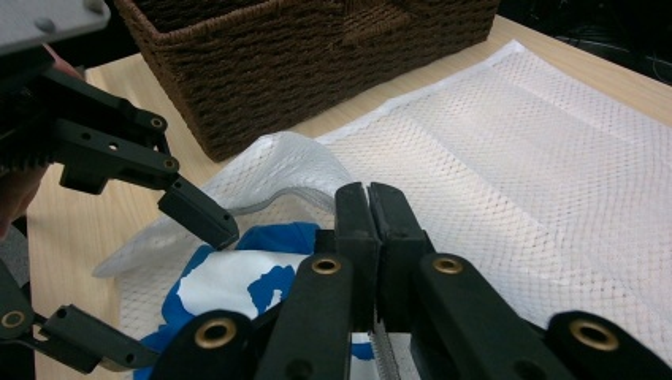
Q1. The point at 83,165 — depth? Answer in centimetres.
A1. 14.3

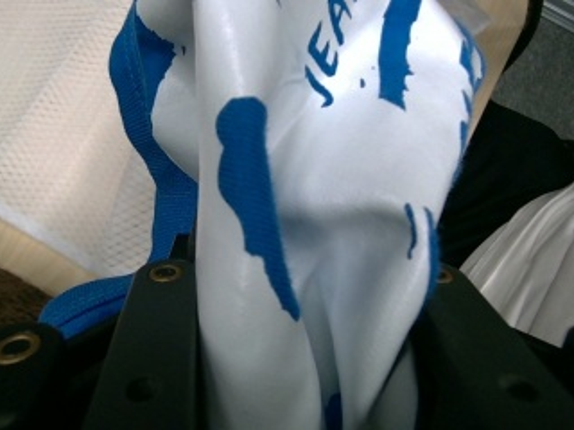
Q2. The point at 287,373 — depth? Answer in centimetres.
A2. 6.7

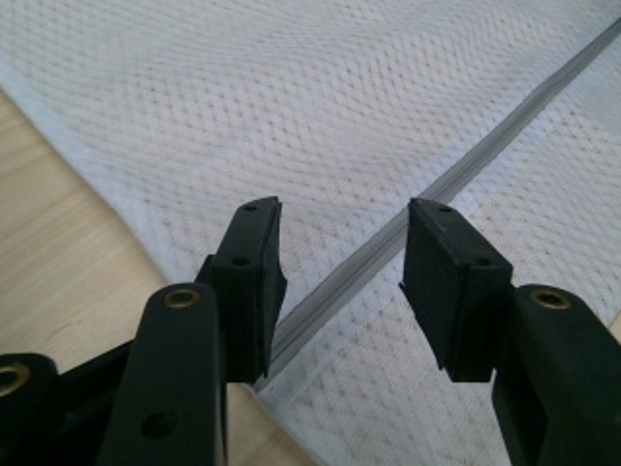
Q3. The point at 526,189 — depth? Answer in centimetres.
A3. 18.9

